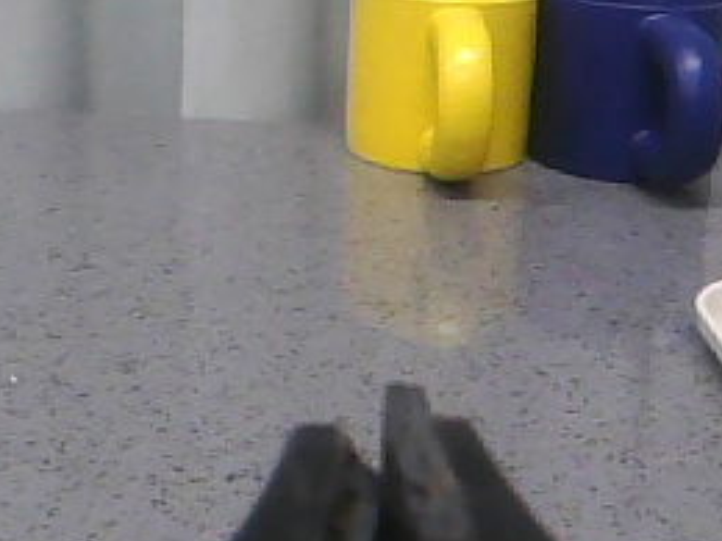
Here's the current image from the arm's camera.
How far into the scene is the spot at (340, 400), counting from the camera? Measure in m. The spot at (340, 400) is at a depth of 0.389 meters.
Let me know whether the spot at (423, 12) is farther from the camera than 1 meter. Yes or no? No.
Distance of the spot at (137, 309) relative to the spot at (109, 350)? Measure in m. The distance separating the spot at (109, 350) and the spot at (137, 309) is roughly 0.034 meters.
